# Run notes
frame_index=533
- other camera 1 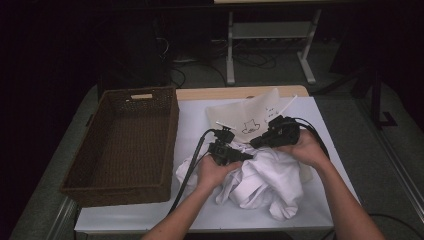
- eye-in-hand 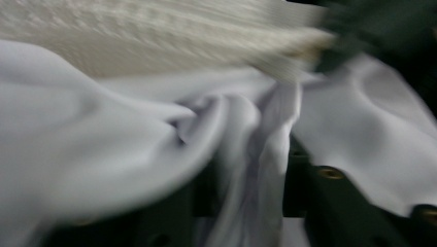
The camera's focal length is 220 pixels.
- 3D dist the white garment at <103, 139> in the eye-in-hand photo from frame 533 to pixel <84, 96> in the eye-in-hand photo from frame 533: 0.027 metres
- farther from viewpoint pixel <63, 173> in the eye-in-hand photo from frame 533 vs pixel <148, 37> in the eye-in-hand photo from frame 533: pixel <148, 37> in the eye-in-hand photo from frame 533
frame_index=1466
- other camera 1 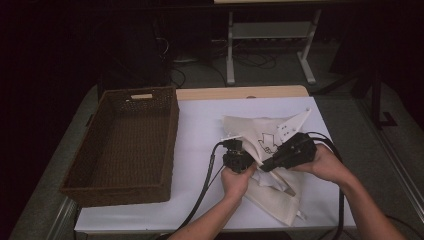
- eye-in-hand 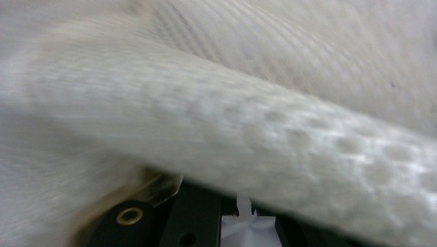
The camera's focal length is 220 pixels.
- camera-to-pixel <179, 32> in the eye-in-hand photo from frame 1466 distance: 0.118 metres
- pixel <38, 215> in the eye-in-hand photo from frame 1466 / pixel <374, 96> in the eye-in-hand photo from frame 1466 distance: 0.207 metres
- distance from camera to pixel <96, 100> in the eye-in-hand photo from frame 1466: 0.084 metres
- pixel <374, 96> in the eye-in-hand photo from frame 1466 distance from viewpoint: 0.165 metres
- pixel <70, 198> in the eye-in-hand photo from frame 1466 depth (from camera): 0.083 metres
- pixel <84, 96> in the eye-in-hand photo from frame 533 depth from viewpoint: 0.098 metres
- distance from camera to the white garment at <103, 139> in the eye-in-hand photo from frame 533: 0.085 metres
